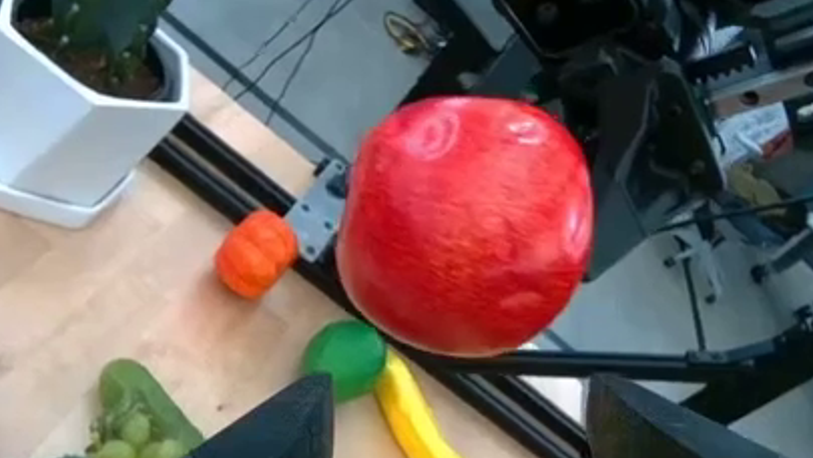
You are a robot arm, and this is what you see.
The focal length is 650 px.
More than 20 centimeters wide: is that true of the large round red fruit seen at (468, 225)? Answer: no
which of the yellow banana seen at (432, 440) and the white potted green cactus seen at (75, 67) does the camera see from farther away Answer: Measured from the camera, the farther of the yellow banana seen at (432, 440) and the white potted green cactus seen at (75, 67) is the yellow banana.
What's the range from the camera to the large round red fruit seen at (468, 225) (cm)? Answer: Measured from the camera, the large round red fruit seen at (468, 225) is 16.6 centimeters away.
